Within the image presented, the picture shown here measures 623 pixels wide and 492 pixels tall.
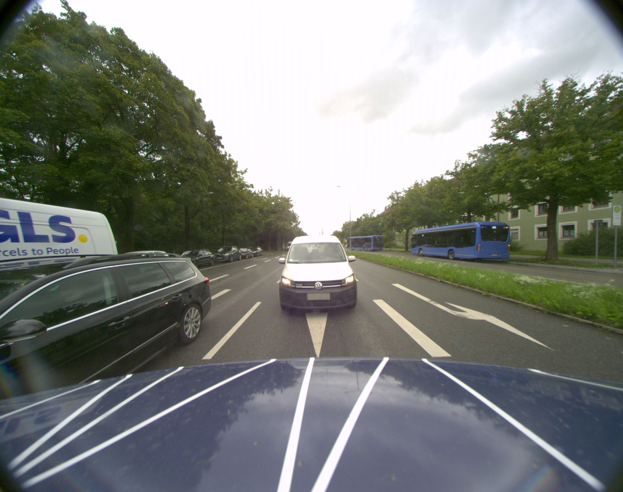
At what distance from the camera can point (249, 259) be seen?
88.0 feet

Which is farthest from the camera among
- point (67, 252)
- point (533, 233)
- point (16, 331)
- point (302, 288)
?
point (533, 233)

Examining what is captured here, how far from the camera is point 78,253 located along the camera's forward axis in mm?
5106

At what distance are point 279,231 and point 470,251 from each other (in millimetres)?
47886

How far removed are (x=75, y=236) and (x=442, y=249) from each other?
996 inches

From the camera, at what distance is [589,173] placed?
1213cm

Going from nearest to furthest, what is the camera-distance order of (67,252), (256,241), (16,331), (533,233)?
(16,331)
(67,252)
(533,233)
(256,241)

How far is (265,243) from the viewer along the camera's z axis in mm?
62802

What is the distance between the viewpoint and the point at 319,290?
4.44m

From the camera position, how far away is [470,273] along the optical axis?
8070mm

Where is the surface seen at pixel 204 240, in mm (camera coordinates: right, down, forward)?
(-16132, -1175, 32755)

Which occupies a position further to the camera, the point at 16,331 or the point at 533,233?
the point at 533,233

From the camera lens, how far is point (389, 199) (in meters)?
41.2

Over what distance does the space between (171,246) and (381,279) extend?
85.3 feet

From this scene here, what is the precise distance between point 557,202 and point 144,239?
36.9 m

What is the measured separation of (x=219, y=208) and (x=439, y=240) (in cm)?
2527

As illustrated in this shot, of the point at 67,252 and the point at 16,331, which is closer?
the point at 16,331

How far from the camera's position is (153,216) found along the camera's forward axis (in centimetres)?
3038

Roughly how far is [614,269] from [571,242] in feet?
37.1

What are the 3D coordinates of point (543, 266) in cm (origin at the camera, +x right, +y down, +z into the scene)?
(1561, 124, 1479)

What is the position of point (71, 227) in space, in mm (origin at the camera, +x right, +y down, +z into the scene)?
(-5578, -482, 5064)

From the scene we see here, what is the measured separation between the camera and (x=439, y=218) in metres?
29.5
